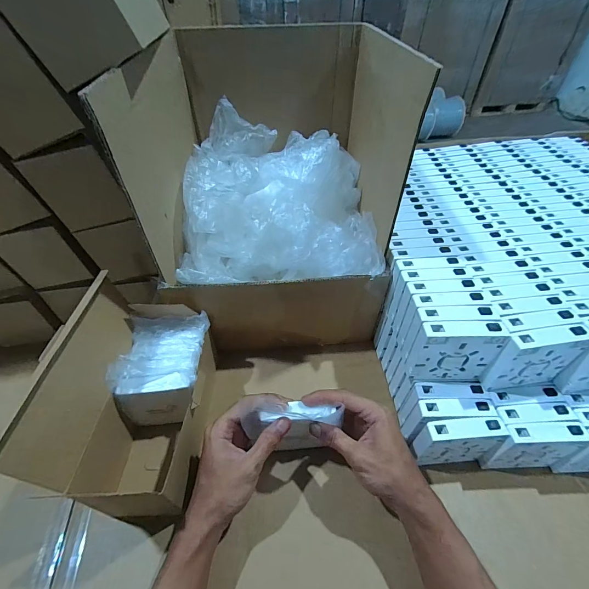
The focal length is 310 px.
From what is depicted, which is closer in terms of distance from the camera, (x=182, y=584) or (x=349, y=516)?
(x=182, y=584)

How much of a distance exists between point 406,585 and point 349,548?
6.1cm

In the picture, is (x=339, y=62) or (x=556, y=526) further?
(x=339, y=62)

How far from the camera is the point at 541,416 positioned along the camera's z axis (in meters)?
0.350

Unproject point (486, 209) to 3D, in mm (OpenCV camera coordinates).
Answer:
(302, -134, 491)

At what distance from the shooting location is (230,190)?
0.426 m

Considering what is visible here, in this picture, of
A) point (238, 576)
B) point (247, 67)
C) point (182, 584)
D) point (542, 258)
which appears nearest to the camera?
point (182, 584)

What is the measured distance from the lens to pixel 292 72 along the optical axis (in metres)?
0.495

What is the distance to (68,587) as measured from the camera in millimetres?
311

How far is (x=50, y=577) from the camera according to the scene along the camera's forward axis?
1.040 ft

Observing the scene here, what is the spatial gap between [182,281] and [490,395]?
39.9 cm

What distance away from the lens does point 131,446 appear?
15.74 inches

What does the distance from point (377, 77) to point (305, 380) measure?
0.478 meters

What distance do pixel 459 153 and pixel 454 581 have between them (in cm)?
66.8

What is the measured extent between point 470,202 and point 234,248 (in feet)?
1.260

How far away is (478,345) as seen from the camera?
1.094 feet

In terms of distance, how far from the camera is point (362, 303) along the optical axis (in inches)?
17.63

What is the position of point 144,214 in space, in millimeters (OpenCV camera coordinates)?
(-166, -89, 345)

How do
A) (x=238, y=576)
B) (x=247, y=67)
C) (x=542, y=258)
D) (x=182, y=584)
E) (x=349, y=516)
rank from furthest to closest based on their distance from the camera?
(x=247, y=67) → (x=542, y=258) → (x=349, y=516) → (x=238, y=576) → (x=182, y=584)

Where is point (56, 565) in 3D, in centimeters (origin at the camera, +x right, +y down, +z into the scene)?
(-24.7, 28.1, 32.3)

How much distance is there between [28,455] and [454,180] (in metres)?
0.672

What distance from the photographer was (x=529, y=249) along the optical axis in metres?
0.423

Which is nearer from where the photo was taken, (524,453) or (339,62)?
(524,453)
